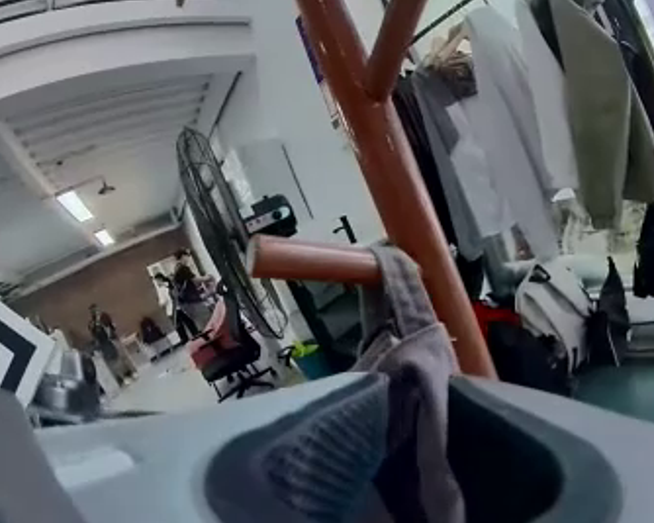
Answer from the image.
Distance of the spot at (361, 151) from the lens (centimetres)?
15.7 centimetres
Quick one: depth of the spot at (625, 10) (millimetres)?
354 millimetres
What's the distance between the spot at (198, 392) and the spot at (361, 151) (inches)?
147.4 inches
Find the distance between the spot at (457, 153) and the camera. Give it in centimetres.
85.6 centimetres
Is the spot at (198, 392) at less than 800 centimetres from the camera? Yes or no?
yes
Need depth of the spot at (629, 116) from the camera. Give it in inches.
14.3 inches
